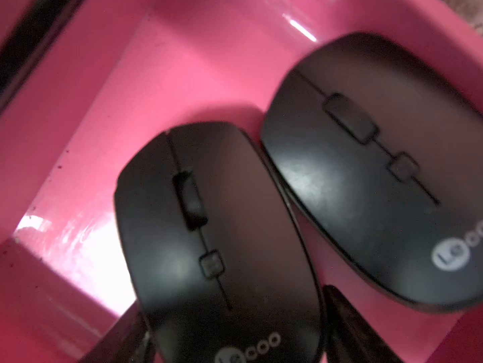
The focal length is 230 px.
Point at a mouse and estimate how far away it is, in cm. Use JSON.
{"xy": [408, 180], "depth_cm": 6.5}
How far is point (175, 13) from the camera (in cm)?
9.0
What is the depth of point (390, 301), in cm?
9.8
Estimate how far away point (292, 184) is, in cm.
7.0
